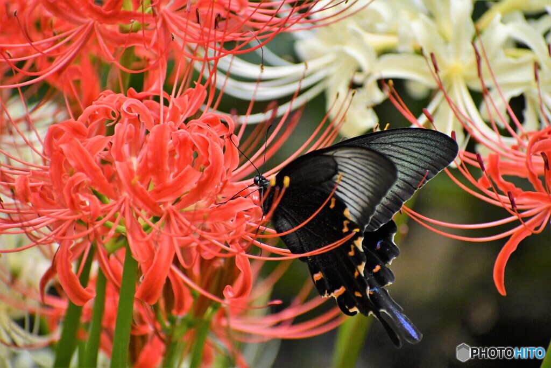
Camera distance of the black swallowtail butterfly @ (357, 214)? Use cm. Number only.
25.2
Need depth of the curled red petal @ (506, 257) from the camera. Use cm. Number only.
26.1
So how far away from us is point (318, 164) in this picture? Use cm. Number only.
25.4
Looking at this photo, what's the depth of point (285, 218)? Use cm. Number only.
26.8
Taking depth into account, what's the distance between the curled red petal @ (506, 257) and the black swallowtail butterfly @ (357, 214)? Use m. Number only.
0.043
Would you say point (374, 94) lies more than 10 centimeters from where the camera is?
Yes.
